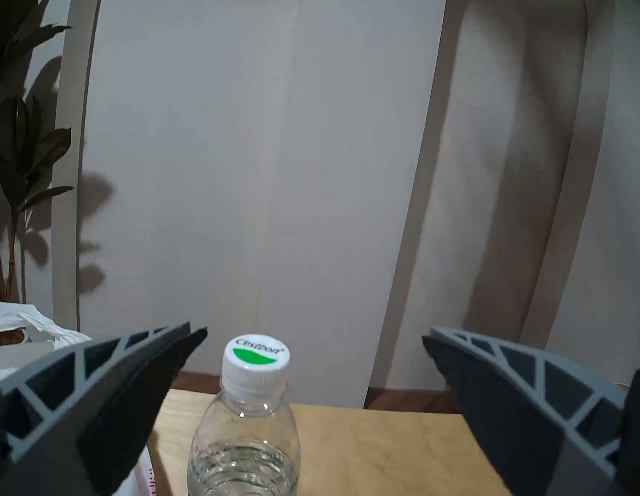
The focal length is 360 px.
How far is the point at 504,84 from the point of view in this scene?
4.718 ft

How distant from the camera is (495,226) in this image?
62.57 inches

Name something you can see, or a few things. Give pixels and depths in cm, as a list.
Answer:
- bottle (243, 475): 17.0 cm

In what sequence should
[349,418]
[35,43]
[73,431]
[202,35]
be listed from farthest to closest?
[202,35], [35,43], [349,418], [73,431]

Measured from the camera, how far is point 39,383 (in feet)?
0.218

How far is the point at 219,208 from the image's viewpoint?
1433 millimetres

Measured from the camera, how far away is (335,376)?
148.0 cm

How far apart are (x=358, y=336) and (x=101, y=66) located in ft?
4.831

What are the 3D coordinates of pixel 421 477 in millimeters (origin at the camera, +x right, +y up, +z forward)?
(99, -225, 336)

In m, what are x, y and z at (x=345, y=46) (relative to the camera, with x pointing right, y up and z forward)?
(0.089, 0.686, 1.158)

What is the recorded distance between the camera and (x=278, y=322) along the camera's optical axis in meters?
1.391

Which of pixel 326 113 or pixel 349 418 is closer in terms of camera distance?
pixel 349 418

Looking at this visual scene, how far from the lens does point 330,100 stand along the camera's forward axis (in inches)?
47.23

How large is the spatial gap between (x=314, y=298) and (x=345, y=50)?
35.61 inches

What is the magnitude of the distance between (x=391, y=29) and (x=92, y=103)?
1.169 metres

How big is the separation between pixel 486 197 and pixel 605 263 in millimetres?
615

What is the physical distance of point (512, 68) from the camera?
1.424 metres

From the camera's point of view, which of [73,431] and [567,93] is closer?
[73,431]
